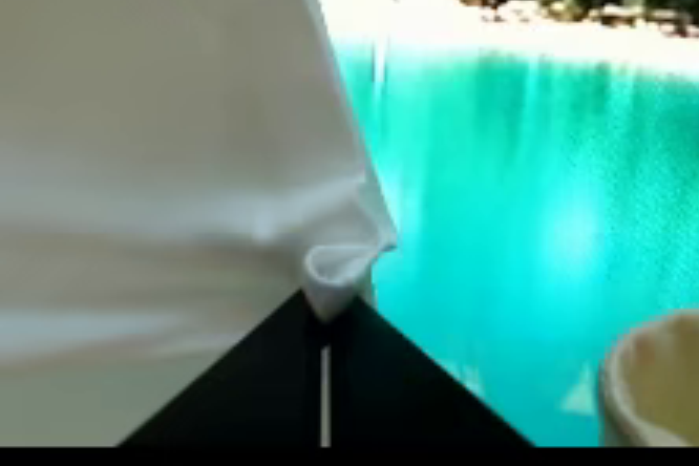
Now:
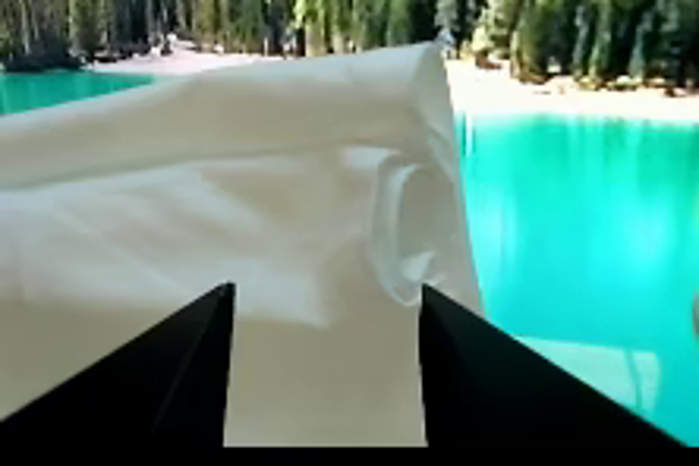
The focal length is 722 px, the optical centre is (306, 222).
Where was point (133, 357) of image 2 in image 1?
on the gripper
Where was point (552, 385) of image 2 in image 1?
on the gripper
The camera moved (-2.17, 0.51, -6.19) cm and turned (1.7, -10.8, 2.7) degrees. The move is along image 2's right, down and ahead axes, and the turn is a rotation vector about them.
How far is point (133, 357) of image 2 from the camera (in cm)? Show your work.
In image 1: it moves with the camera, so can't triangulate
Estimated depth: about 15.6 cm
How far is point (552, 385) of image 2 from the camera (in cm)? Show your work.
In image 1: it moves with the camera, so can't triangulate
Estimated depth: about 14.5 cm
